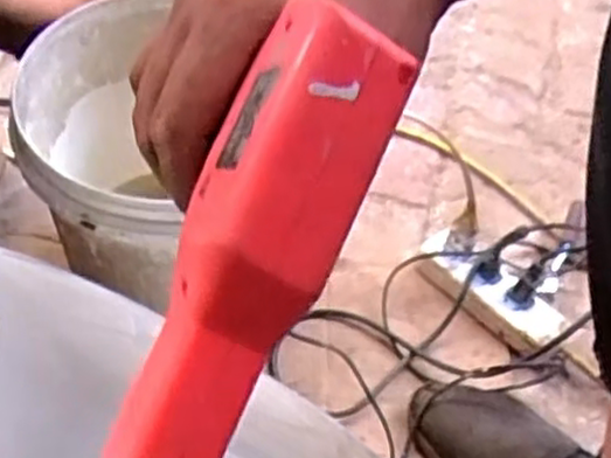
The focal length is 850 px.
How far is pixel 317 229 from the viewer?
26.0 centimetres

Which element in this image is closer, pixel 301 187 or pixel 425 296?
pixel 301 187

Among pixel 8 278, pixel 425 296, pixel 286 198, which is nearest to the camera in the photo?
pixel 286 198

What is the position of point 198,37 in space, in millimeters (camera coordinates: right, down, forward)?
(-38, -67, 303)

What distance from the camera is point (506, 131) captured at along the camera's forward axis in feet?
3.604

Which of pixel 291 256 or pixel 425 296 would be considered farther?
pixel 425 296

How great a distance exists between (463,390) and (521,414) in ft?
0.182

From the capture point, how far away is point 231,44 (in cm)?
29.9

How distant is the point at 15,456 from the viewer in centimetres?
31.1

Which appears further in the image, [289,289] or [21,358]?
[21,358]

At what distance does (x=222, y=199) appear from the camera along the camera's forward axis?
0.263m

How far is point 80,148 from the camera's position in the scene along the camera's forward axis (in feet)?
2.512

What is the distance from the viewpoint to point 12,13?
0.773m

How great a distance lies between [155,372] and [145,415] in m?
0.014

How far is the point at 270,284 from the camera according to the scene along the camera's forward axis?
25.7 cm

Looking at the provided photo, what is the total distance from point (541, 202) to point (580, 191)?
0.048 m

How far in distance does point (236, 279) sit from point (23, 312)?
167 millimetres

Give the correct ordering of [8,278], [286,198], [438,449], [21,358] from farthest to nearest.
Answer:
1. [438,449]
2. [8,278]
3. [21,358]
4. [286,198]

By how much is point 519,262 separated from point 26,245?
530mm

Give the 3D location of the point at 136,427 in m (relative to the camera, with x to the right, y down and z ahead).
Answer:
(-0.051, 0.060, 0.256)

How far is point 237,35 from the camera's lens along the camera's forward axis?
0.299 metres

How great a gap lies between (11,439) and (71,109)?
484mm

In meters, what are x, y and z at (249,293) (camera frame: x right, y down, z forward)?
(-0.017, 0.020, 0.256)
